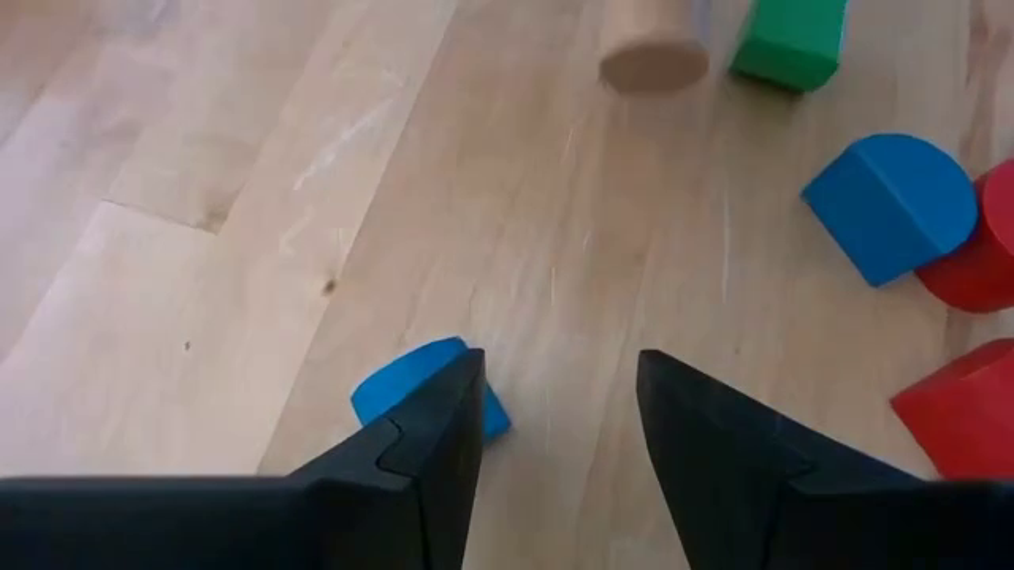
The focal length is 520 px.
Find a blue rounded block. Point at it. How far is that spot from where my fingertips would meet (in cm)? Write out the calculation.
Where the fingertips would meet: pixel (558, 379), depth ~ 11.0 cm
Blue rounded block: pixel (889, 198), depth ~ 13.9 cm
Ahead = object depth - fingertip depth = 13.9 - 11.0 = 2.9 cm
Right of the fingertips ~ 9.4 cm
Down from the fingertips ~ -4.4 cm
Distance = sqrt(ahead**2 + right**2 + down**2) = sqrt(2.9**2 + 9.4**2 + (-4.4)**2) = 10.8 cm
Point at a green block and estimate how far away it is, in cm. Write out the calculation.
Location: (789, 45)
Opposite edges: (743, 32), (840, 48)
Apparent span = sqrt((840 - 743)**2 + (48 - 32)**2) = 98 px
Real span ~ 3.0 cm
Distance = focal length * real span / apparent span = 520 * 3.0 / 98 = 15.9 cm
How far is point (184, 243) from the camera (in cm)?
17.2
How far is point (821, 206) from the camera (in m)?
0.164
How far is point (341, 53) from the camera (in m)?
0.193
